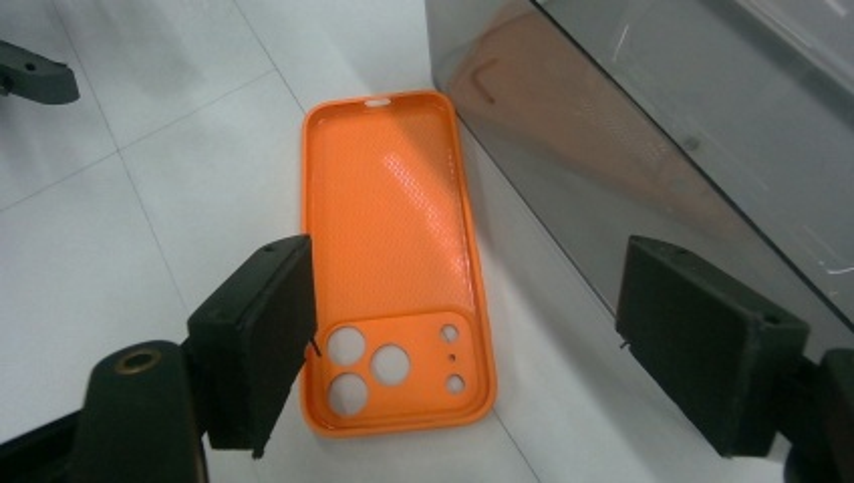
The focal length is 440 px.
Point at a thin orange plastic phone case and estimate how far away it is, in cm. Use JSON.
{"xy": [387, 212], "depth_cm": 20.4}
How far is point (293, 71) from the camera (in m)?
0.237
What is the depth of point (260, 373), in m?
0.071
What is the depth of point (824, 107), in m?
0.210
